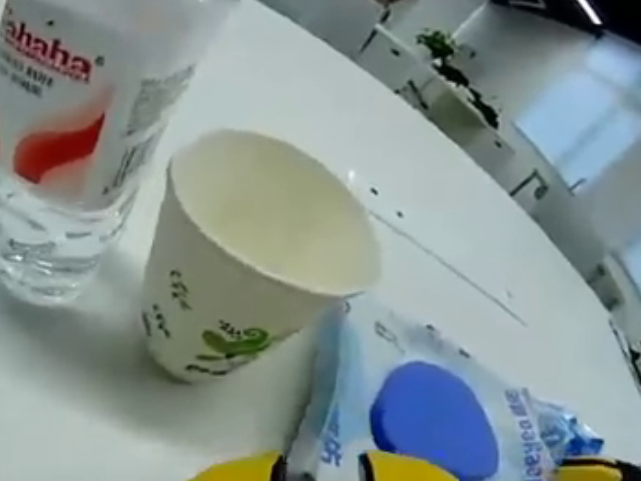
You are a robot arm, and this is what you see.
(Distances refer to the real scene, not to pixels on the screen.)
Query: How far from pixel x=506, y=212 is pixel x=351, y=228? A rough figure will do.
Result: 771 millimetres
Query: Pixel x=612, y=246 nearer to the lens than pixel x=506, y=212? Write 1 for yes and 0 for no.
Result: 0
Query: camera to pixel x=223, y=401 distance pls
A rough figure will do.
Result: 143 millimetres
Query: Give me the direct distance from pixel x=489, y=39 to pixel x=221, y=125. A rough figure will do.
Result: 6251 millimetres
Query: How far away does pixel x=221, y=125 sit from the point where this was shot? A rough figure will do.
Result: 283 millimetres
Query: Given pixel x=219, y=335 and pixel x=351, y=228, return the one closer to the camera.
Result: Pixel x=219, y=335
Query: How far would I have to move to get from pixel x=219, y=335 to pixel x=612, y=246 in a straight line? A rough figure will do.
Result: 2998 millimetres
